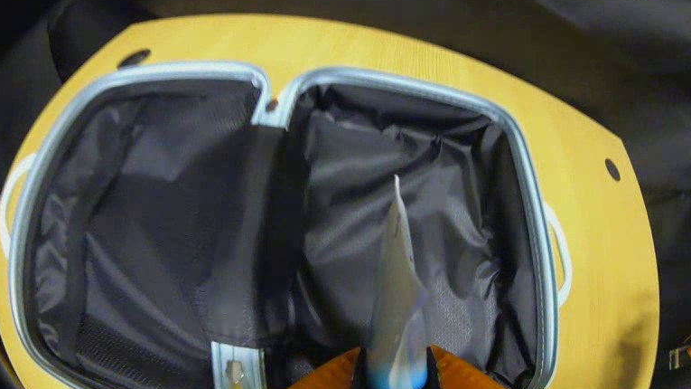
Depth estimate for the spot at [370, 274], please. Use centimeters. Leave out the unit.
21.4
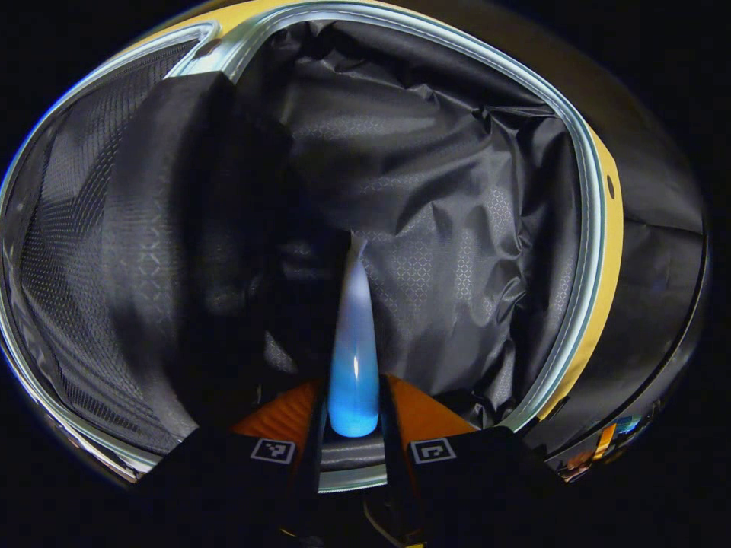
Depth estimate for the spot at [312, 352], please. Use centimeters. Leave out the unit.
13.8
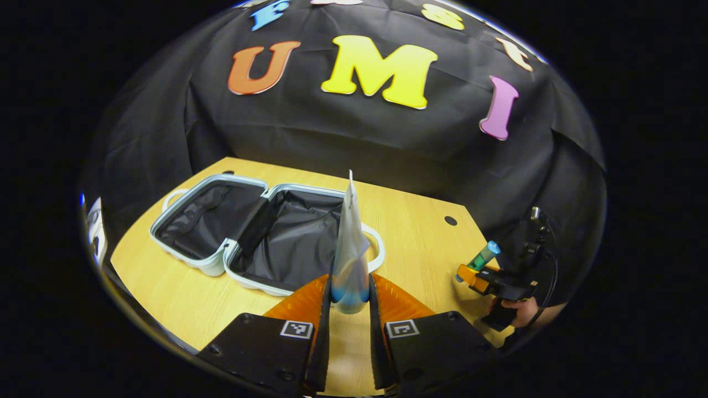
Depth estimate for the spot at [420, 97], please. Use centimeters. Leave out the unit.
42.2
